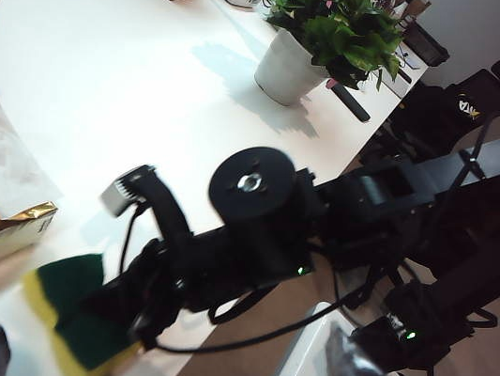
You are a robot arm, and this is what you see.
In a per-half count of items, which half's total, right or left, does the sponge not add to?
right
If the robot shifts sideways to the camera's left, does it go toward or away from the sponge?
toward
